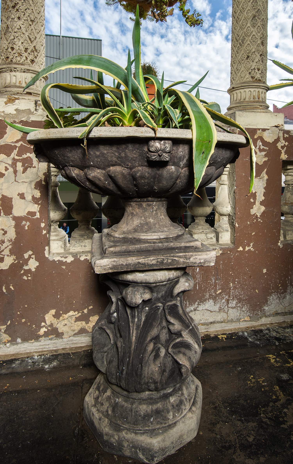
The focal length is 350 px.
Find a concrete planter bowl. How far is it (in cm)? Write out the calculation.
Location: (136, 184)
Edge pixels: (30, 132), (203, 246)
Apparent size = sqrt((203 - 30)**2 + (246 - 132)**2) = 207 px
True size ~ 66.4 cm
Distance from the camera = focal length * true size / apparent size = 350 * 66.4 / 207 = 112.3 cm
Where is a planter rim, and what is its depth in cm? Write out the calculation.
Location: (128, 134)
Edge pixels: (30, 132), (246, 138)
Apparent size = sqrt((246 - 30)**2 + (138 - 132)**2) = 216 px
True size ~ 62.8 cm
Distance from the camera = focal length * true size / apparent size = 350 * 62.8 / 216 = 101.8 cm
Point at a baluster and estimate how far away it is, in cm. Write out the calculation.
Location: (56, 215)
Edge pixels: (51, 164), (59, 252)
Apparent size = sqrt((59 - 51)**2 + (252 - 164)**2) = 88 px
True size ~ 46.2 cm
Distance from the camera = focal length * true size / apparent size = 350 * 46.2 / 88 = 183.8 cm
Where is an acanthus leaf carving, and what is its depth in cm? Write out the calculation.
Location: (146, 336)
Edge pixels: (141, 390), (151, 285)
Apparent size = sqrt((151 - 141)**2 + (390 - 285)**2) = 105 px
True size ~ 38.8 cm
Distance from the camera = focal length * true size / apparent size = 350 * 38.8 / 105 = 129.3 cm
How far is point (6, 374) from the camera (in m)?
1.648
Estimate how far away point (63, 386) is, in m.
1.568
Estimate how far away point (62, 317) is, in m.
1.835
